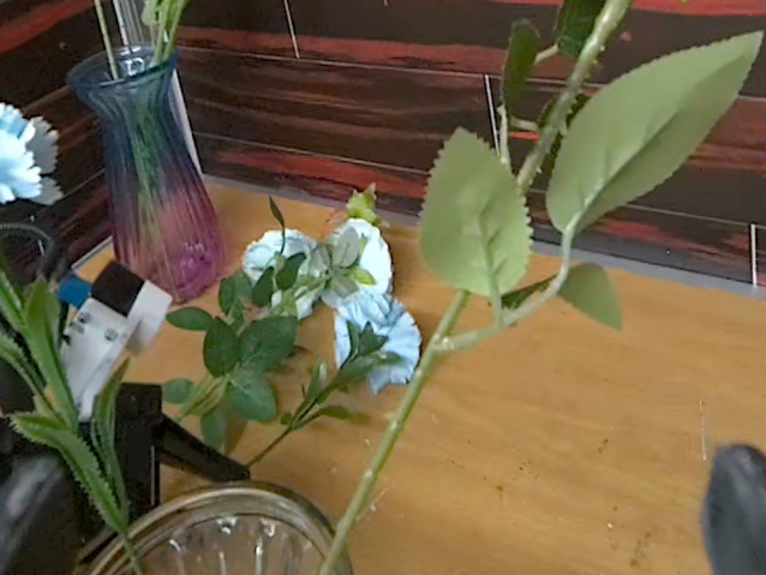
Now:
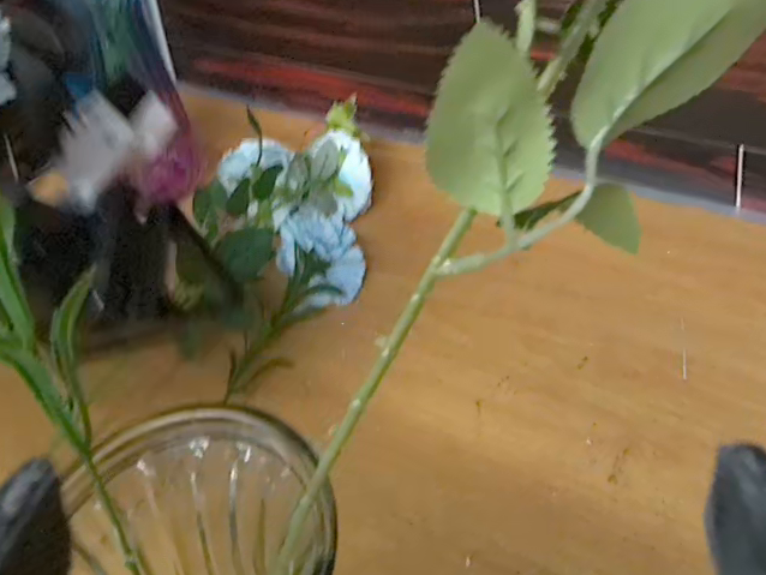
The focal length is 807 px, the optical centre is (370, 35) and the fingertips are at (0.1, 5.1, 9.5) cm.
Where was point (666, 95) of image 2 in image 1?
[631, 185]
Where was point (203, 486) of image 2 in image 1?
[231, 563]
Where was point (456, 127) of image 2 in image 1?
[445, 218]
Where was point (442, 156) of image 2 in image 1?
[434, 243]
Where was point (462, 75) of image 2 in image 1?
[448, 171]
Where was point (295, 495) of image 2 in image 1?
[315, 566]
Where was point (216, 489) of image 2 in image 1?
[243, 565]
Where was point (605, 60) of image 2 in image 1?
[572, 156]
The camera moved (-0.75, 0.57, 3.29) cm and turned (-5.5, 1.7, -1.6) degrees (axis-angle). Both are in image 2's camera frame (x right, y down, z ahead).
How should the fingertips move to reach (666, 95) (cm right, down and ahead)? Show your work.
Same point in image 1: (631, 185)
Lens distortion: small
Corrected for the turn = (631, 185) rotated by (5.5, -1.7, 1.6) degrees = (598, 112)
Parallax in x = 598 - 666 = -68 px
Pixels from centre = 598 - 370 = 228 px
Depth = (focal length · move right - pixels from centre · move ahead) / parallax = (807 · (-0.75) - 228 · 3.29) / (-68) = (-605.25 - 750.12) / (-68) = -1355.37 / (-68) = 19.9 cm
Right of the camera = (x - centre x) · depth / focal length = (666 - 370) · 19.9 / 807 = 7.3 cm
Down from the camera = (y - centre y) · depth / focal length = (95 - 35) · 19.9 / 807 = 1.5 cm
Offset = (right, down, depth) - fingertips = (7.3, 1.5, 19.9) - (0.1, 5.1, 9.5) = (7.2, -3.6, 10.4) cm
Between the fingers? no
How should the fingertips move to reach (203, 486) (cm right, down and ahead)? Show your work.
Same point in image 1: (231, 563)
Lens distortion: small, but non-square pixels can throw off triangulation
Estimated depth ≈ 26.7 cm
Right of the camera ≈ -5.5 cm
Down from the camera ≈ 13.9 cm
Offset = (right, down, depth) - fingertips = (-5.5, 13.9, 26.7) - (0.1, 5.1, 9.5) = (-5.6, 8.8, 17.2) cm
Between the fingers? no
